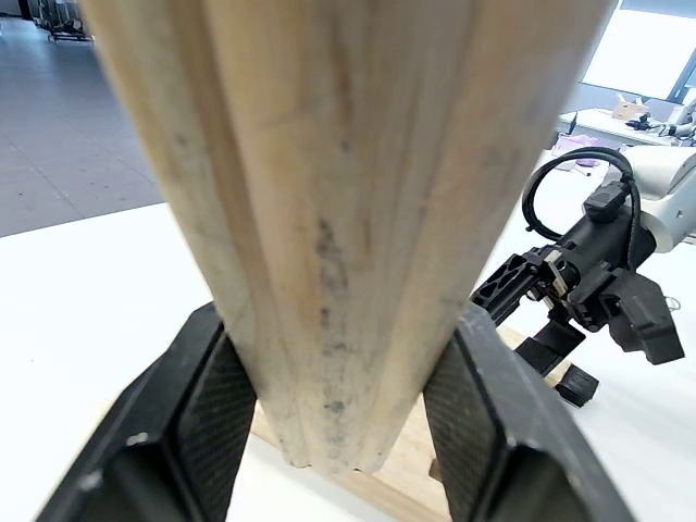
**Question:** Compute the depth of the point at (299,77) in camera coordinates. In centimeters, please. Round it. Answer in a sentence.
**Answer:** The point at (299,77) lies at roughly 3 cm from the camera.

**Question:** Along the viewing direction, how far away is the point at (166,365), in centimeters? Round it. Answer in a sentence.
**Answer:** The camera sees the point at (166,365) at a depth of 6 cm.

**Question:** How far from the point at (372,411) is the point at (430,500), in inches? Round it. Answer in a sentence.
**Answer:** distance from the point at (430,500) to the point at (372,411) is roughly 6 in

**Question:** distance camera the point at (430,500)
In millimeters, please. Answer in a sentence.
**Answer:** The camera is separated from the point at (430,500) by 197 mm.

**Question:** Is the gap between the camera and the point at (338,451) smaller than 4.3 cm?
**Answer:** No

